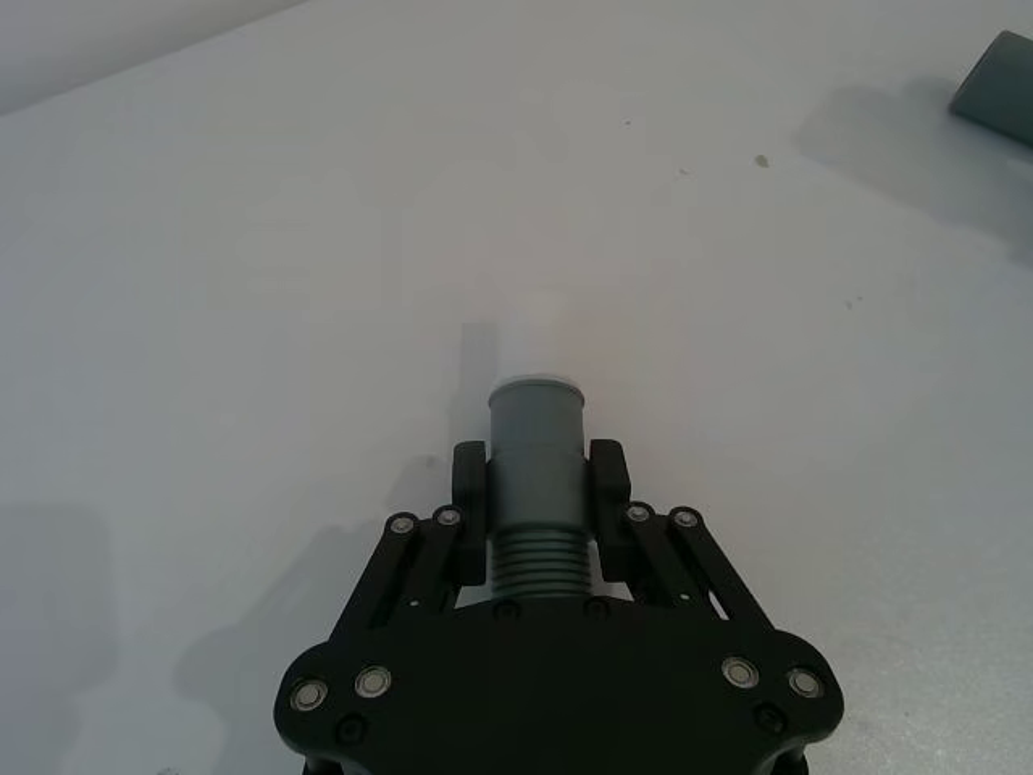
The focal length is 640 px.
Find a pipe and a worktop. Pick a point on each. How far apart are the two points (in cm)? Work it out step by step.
Pipe: pixel (536, 557), depth ≈ 14.4 cm
Worktop: pixel (244, 242), depth ≈ 21.2 cm
Offset across the image ≈ 12.9 cm
Depth offset = 21.2 - 14.4 = 6.8 cm
Total distance = √(offset across the image² + depth offset²) = √(12.9² + 6.8²) = 14.6 cm
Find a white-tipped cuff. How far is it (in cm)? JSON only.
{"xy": [533, 423], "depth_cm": 15.9}
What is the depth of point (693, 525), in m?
0.141
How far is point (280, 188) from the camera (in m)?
0.224
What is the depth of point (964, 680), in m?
0.160
